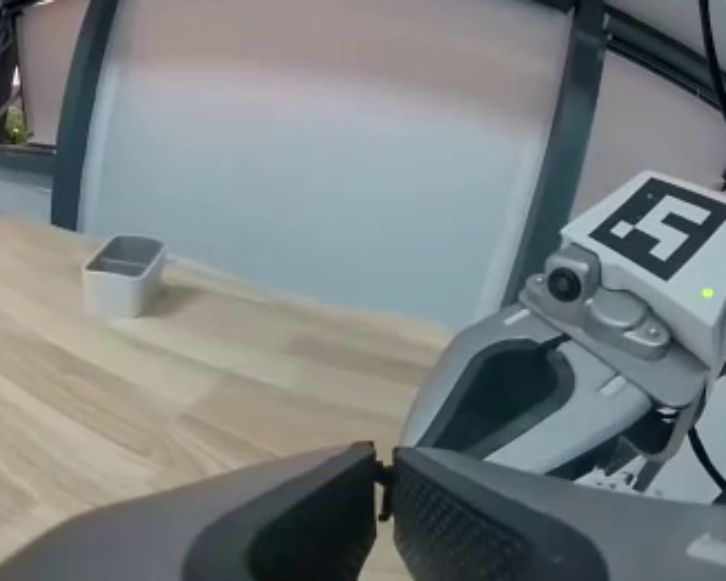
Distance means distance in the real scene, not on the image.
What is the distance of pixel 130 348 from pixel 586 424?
445 mm

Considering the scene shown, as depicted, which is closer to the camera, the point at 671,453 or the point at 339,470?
the point at 339,470

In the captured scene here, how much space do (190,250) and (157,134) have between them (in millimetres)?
451

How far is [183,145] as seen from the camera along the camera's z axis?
41.79 inches

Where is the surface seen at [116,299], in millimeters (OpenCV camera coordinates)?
(-342, 13, 411)

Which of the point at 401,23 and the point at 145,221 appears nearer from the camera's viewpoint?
the point at 401,23

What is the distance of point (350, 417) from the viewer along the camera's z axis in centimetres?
34.8

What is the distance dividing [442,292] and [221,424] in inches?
34.73

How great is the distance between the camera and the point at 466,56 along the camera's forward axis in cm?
89.2

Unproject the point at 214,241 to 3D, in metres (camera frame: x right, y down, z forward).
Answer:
(-0.521, -0.171, 1.124)

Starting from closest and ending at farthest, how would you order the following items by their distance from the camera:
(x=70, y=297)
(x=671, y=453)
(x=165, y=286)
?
(x=671, y=453) → (x=70, y=297) → (x=165, y=286)

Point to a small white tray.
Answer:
[125, 274]

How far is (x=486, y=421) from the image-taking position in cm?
15.9

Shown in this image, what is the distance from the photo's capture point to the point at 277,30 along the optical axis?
935 mm

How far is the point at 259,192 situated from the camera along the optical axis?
3.499ft

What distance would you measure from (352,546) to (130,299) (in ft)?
1.53

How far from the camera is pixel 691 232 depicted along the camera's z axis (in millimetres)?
108

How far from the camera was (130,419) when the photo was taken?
0.845 ft
